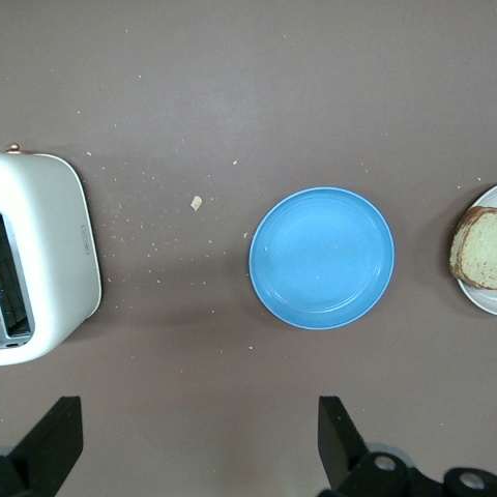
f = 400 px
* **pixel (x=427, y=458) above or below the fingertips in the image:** below
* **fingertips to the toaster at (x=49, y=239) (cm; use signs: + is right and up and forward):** (-17.7, 5.4, 26.1)
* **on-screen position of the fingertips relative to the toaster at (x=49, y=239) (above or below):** below
